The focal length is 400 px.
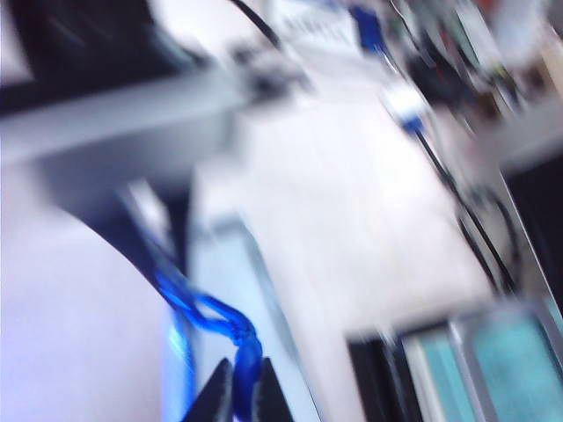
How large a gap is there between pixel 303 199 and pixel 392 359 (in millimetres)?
202

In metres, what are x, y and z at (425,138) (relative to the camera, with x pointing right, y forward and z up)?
(0.207, 0.598, 0.106)

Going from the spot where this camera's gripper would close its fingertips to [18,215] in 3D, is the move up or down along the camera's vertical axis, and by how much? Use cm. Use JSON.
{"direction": "up", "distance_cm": 3.2}

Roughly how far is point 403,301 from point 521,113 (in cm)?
28.7

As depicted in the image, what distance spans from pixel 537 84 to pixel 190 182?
1.932 feet

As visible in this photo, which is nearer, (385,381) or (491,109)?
(385,381)

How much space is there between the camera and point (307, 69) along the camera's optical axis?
0.562 metres

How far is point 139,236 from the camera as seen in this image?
16.8cm

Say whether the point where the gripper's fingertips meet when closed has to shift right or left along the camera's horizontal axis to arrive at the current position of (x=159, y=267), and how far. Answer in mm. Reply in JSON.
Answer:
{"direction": "left", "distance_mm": 46}

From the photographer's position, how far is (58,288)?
1.169 feet

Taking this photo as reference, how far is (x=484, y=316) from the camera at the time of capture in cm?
40.2

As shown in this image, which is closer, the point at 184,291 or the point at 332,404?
the point at 184,291

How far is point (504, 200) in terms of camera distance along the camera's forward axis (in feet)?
1.814

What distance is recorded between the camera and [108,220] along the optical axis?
0.163 meters

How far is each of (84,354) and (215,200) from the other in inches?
7.52

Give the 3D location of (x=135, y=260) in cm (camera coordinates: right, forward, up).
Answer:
(-6.4, 17.0, -2.2)

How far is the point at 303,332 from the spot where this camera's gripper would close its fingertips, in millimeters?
346

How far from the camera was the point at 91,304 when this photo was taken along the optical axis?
362 mm

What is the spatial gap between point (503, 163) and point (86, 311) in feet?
1.744

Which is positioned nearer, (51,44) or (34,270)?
(51,44)

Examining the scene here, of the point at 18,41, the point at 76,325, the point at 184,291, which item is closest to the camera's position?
the point at 18,41

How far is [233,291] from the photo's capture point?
1.356 ft

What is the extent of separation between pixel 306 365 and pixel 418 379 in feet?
0.366

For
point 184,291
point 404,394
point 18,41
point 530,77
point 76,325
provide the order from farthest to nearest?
point 530,77, point 404,394, point 76,325, point 184,291, point 18,41

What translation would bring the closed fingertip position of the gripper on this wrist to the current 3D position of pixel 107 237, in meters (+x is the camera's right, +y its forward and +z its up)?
(-0.065, 0.069, 0.026)

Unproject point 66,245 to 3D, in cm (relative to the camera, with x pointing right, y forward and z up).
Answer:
(-20.3, 37.1, -3.3)

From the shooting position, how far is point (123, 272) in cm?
38.1
